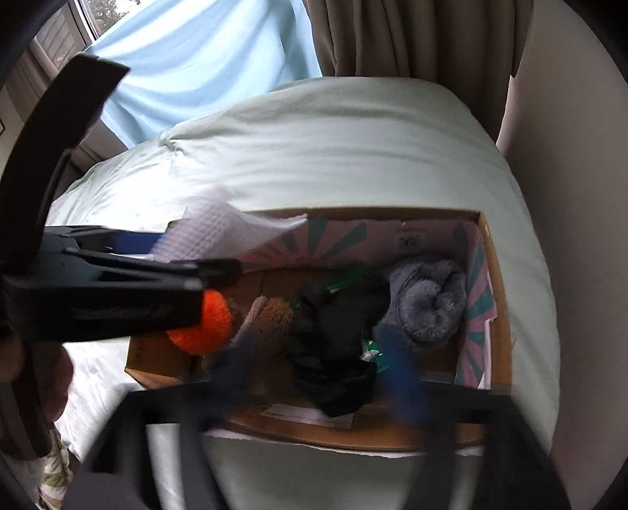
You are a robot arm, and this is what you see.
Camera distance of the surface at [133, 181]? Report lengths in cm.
53.4
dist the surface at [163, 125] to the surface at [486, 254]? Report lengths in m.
1.275
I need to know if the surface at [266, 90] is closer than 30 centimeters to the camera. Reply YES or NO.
NO
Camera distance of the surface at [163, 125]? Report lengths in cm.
82.8
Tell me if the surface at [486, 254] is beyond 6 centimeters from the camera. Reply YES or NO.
YES
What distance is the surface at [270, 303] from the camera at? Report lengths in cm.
22.2
